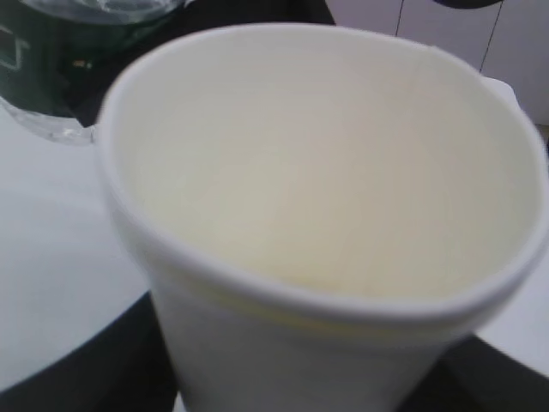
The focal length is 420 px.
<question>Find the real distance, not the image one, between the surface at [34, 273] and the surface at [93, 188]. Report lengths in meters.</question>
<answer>~0.087 meters</answer>
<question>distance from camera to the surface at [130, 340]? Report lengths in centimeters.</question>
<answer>The depth is 8.3 centimeters.</answer>
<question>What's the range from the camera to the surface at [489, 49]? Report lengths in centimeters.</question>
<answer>I'd say 137.1 centimeters.</answer>
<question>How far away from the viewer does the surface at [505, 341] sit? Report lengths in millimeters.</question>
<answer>Depth: 225 millimeters.</answer>
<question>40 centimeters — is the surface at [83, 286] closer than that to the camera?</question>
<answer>yes</answer>
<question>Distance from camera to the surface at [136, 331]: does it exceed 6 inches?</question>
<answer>no</answer>
